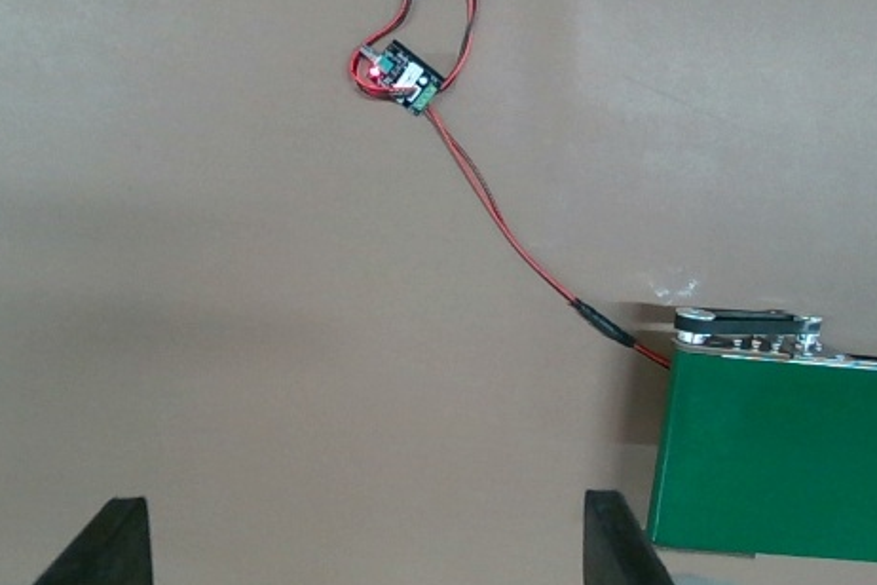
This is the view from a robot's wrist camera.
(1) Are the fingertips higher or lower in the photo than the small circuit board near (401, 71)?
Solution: lower
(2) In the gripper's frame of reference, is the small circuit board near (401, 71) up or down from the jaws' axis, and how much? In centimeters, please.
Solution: 14.8 up
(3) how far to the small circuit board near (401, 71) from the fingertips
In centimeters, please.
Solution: 42.3
